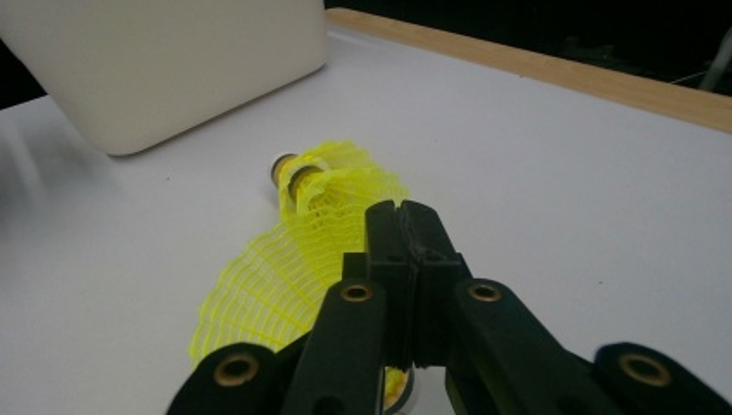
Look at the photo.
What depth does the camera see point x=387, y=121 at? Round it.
31 centimeters.
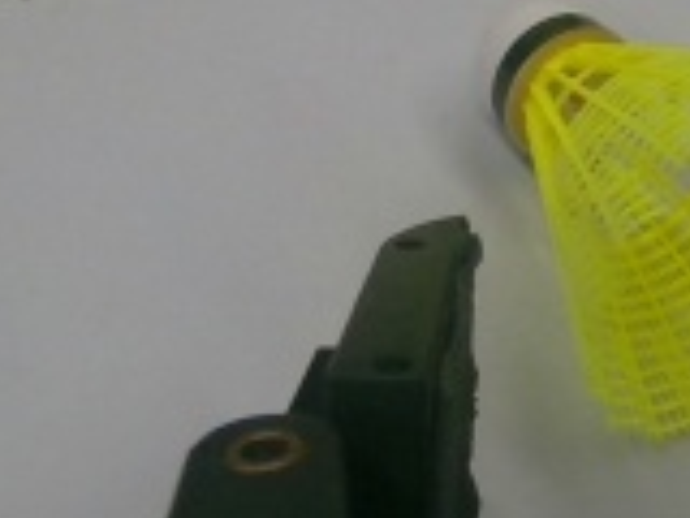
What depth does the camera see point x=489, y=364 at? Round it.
16 centimeters.
